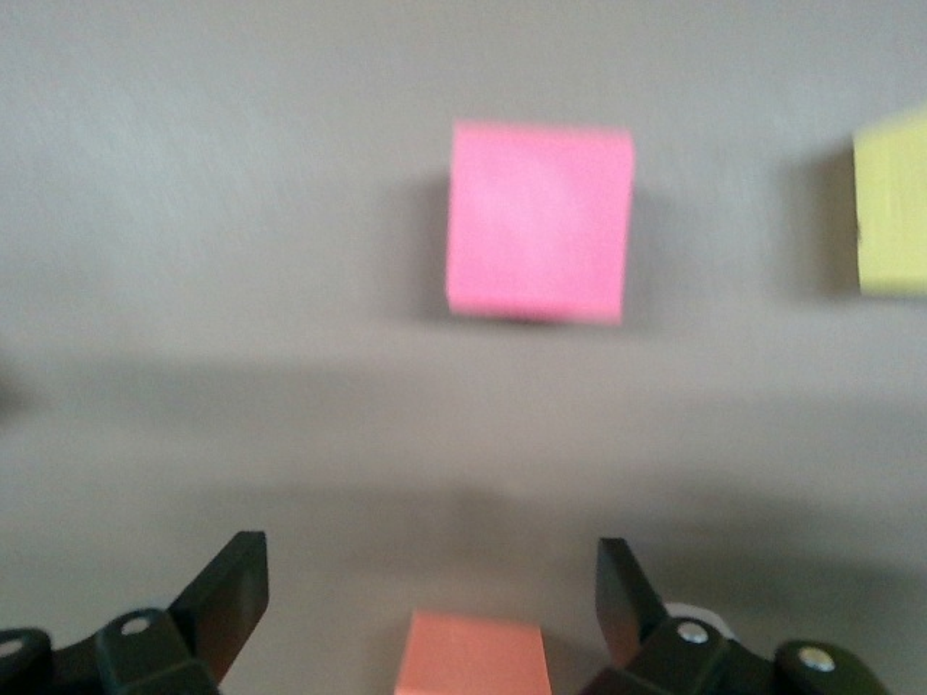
gripper to the deep pink block at (539, 220): go left or go right?
1. right
2. left
1. right
Report the horizontal and vertical correction that brings the gripper in line with the orange block at (458, 655).
1. right 6 mm / up 73 mm
2. right 6 mm / down 73 mm
2. right 6 mm / down 73 mm
What is the vertical displacement of the deep pink block at (539, 220) from the gripper axis in the end effector's frame?
1. down 104 mm
2. up 104 mm
2. up 104 mm
